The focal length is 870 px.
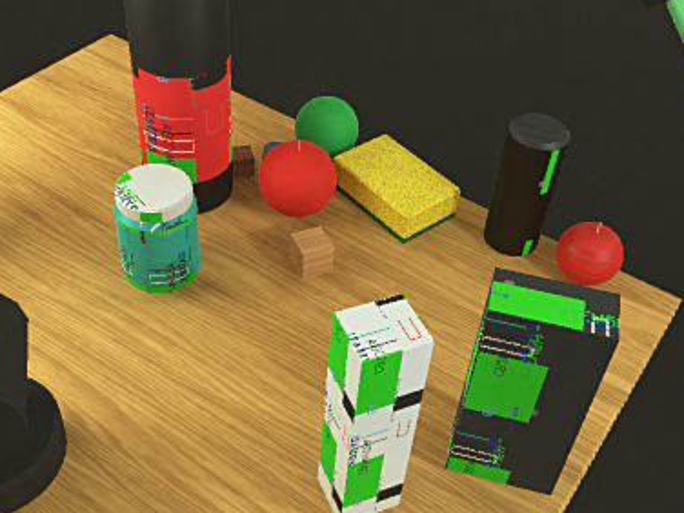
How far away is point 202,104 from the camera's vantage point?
766 millimetres

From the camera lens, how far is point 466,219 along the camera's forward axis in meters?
0.87

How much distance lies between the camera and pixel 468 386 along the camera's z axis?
0.59 meters

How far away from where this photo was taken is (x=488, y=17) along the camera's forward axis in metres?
2.51

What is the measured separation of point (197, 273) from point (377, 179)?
0.20m

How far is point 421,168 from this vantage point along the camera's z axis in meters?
0.87

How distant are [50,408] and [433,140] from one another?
5.026 feet

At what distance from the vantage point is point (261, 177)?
32.61 inches

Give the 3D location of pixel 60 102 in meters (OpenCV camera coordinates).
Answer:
(-0.314, -0.172, 0.968)

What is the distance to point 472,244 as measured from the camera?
0.84 m

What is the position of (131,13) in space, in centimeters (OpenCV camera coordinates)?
(-17.3, -20.0, 71.4)

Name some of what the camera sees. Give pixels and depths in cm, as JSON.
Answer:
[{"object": "sponge", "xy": [395, 188], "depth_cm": 84.3}, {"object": "jar", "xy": [157, 228], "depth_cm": 71.2}, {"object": "ball", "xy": [328, 124], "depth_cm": 87.7}, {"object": "box", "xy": [532, 379], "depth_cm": 57.0}]

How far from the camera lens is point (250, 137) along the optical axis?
3.102 feet
